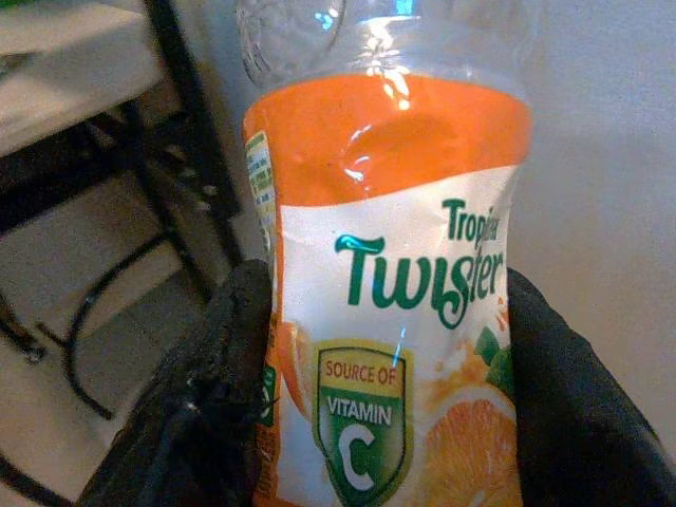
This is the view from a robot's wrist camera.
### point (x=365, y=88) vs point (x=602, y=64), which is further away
point (x=602, y=64)

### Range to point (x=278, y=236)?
0.070 m

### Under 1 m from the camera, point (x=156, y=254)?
yes

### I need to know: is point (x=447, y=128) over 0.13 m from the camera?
no

